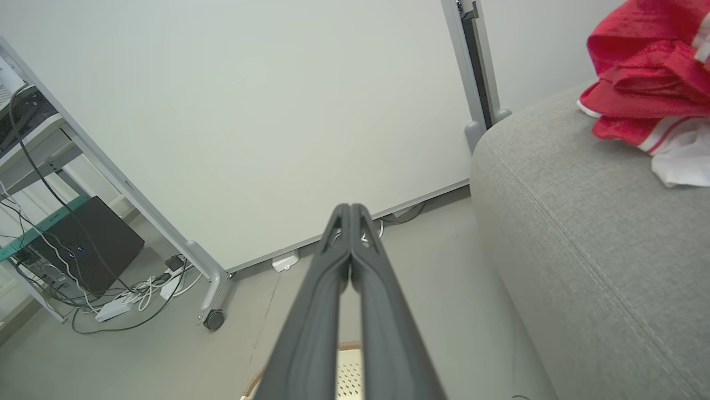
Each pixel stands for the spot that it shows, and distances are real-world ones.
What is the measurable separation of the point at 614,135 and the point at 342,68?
53.8 cm

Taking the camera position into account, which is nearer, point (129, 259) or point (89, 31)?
point (89, 31)

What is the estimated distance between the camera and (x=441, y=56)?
621mm

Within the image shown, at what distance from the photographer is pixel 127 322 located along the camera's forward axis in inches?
46.49

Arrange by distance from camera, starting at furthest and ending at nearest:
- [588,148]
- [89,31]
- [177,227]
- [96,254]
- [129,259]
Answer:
[129,259]
[96,254]
[177,227]
[89,31]
[588,148]

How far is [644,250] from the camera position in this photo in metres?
0.187

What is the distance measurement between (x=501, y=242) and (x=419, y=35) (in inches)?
19.14

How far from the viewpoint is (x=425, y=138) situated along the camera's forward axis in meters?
0.727

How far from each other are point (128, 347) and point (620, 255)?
4.800 ft

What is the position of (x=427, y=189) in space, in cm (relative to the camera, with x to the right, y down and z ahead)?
(22.7, -3.0, 81.1)

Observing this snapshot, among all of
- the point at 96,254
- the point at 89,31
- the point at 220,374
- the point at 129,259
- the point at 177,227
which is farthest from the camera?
the point at 129,259

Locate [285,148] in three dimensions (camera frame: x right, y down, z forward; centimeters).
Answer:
(-18.2, -13.9, 74.5)

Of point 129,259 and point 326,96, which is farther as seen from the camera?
point 129,259

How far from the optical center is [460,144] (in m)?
0.735

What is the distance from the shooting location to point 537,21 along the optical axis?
576 mm

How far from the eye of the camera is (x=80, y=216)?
166.2 centimetres

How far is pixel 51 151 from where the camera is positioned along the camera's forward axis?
0.910 metres

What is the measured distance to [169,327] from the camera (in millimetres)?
1012

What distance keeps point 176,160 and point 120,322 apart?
3.257ft

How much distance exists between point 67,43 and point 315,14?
60.0cm

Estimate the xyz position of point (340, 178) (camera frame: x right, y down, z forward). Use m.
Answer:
(-0.032, -0.062, 0.791)

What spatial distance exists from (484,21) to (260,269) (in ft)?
3.401

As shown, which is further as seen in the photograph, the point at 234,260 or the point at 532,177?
the point at 234,260
